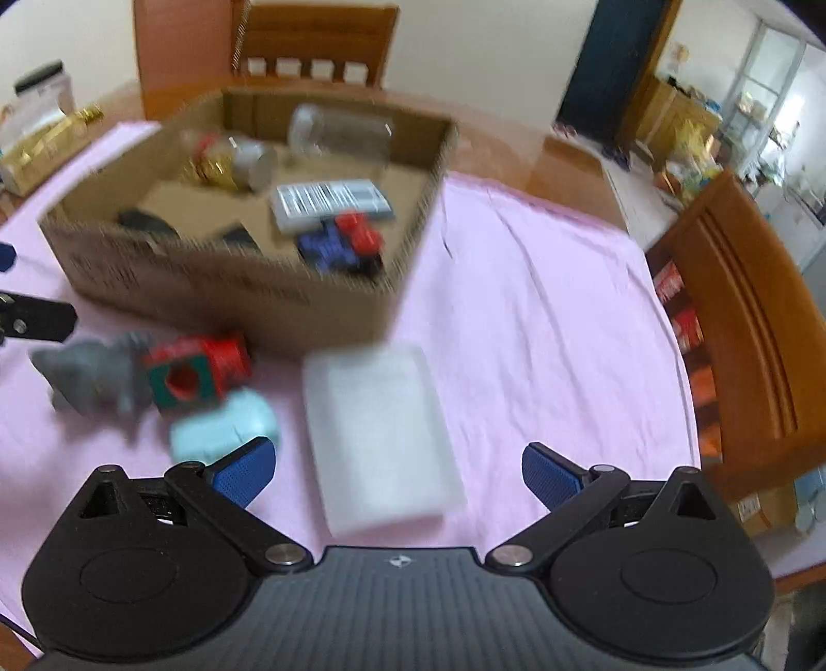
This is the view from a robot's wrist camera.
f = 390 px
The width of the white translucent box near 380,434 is 0.063 m.
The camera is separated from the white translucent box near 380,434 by 0.166 m.
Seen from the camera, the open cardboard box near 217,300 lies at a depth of 0.183 m.
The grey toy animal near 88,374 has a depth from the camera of 0.151 m.
